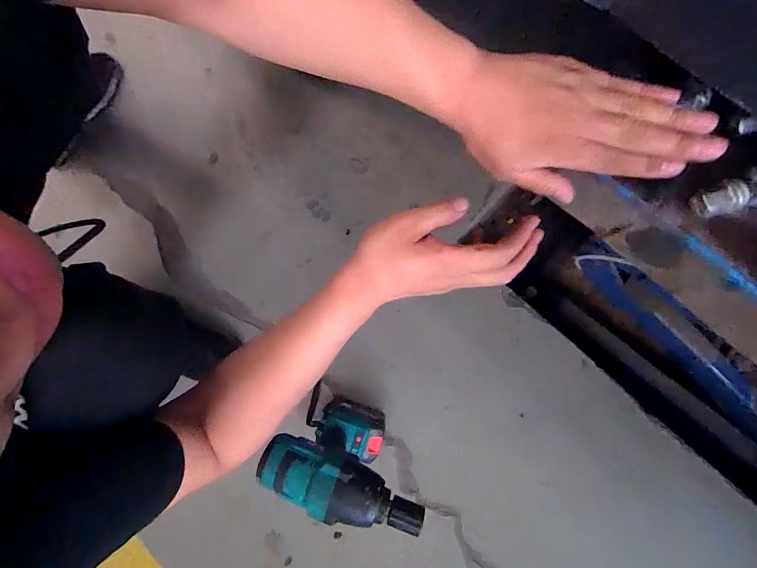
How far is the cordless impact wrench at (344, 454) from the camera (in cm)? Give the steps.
Edge pixels: (268, 442), (425, 518)
Real span across the view ≈ 25.6 cm
Apparent span = √((425 − 268)² + (518 − 442)²) = 174 px
Focal length ≈ 330 px
Depth = focal length × real span / apparent span = 330 × 25.6 / 174 = 48.6 cm
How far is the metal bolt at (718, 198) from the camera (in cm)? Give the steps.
Edge pixels: (693, 212), (750, 187)
Real span across the view ≈ 5.3 cm
Apparent span = √((750 − 693)² + (212 − 187)²) = 62 px
Depth = focal length × real span / apparent span = 330 × 5.3 / 62 = 28.2 cm
